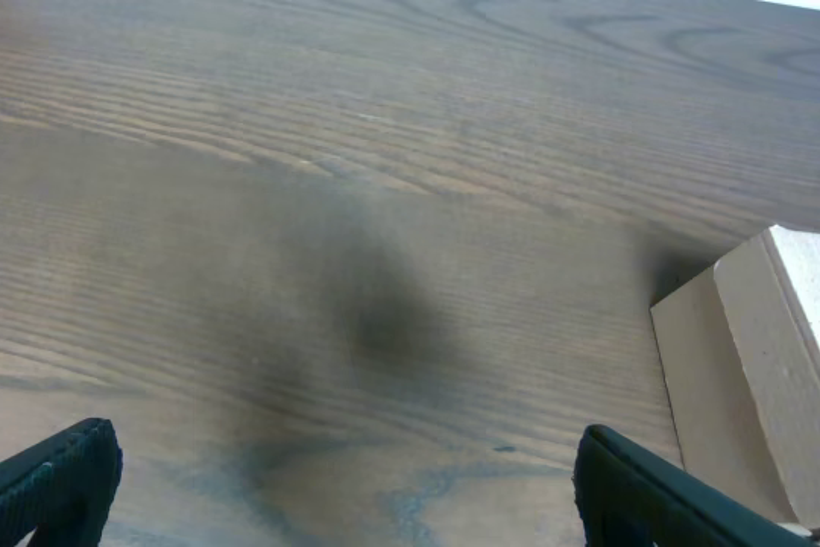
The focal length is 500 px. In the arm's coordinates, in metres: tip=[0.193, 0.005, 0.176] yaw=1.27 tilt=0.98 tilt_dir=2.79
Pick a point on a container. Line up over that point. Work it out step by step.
Container: pixel (750, 379)
Spot straight below the gripper: (313, 518)
Error right in the picture ≈ 0.214 m
Error up in the picture ≈ 0.060 m
Picture right, in the arm's axes = (cos(yaw), sin(yaw)) = (cos(1.27), sin(1.27)) = (0.296, 0.955)
Picture up, in the arm's axes = (-sin(yaw), cos(yaw)) = (-0.955, 0.296)
Move = error right × picture right + error up × picture up = 0.214 × (0.296, 0.955) + 0.060 × (-0.955, 0.296) = (0.006, 0.222) m
Goal = tip + move = (0.193, 0.005) + (0.006, 0.222) = (0.199, 0.227) m
Distance to move = √(0.006² + 0.222²) = 0.222 m
Already lined up (within 0.02 m)? 0.222 ≥ 0.02, so no
